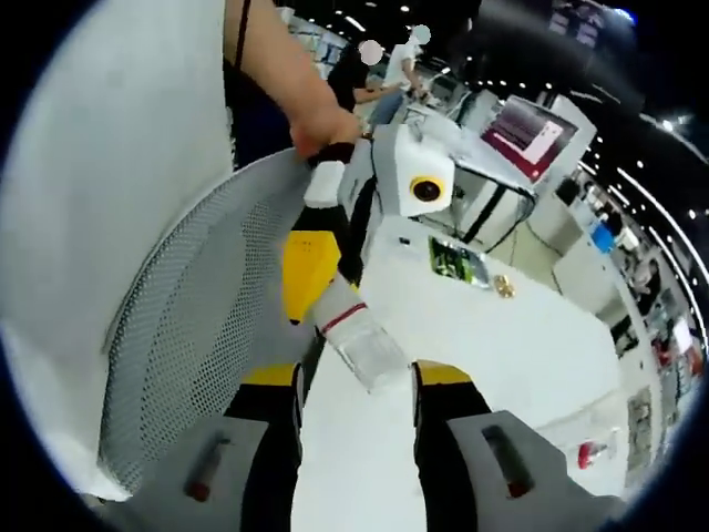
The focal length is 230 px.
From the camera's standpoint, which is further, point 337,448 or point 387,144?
point 337,448

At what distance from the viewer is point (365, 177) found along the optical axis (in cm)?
16.5

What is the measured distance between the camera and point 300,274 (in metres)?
0.117

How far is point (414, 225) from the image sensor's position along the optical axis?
49.7 cm

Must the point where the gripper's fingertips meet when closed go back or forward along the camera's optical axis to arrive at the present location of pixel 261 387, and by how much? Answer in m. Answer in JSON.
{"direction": "back", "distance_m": 0.049}

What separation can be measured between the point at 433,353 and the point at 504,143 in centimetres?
63.2

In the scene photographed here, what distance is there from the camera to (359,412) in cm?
22.4

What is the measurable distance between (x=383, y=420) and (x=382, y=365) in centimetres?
17.2

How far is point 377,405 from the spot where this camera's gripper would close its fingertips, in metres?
0.154

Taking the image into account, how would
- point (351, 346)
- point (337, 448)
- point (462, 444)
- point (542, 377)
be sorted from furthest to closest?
point (542, 377)
point (337, 448)
point (351, 346)
point (462, 444)

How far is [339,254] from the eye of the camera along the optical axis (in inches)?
5.22

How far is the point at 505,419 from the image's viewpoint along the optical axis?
2.01 inches

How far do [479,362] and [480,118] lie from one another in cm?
505.1

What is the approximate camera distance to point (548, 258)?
2469 millimetres

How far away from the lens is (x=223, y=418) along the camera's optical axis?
0.053m

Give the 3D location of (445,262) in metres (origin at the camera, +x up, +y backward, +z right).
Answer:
(0.000, -0.442, 0.177)

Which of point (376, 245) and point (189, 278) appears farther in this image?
point (376, 245)

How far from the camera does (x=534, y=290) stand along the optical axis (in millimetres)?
492

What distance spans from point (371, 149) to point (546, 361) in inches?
20.57

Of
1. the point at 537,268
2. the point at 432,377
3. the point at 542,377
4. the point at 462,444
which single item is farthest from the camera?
the point at 537,268

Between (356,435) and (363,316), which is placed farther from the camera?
(356,435)

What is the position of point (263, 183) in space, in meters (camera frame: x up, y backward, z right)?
(0.078, -0.212, -0.093)

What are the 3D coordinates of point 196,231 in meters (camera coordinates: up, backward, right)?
(0.022, -0.139, -0.115)

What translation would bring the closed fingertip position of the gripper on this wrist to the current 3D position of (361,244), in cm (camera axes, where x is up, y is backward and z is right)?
(6.9, -5.7, -0.7)

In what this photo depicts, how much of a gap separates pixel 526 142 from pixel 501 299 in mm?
439

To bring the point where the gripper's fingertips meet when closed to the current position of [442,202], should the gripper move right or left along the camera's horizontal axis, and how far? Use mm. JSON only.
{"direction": "right", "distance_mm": 59}

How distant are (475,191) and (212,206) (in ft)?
6.699
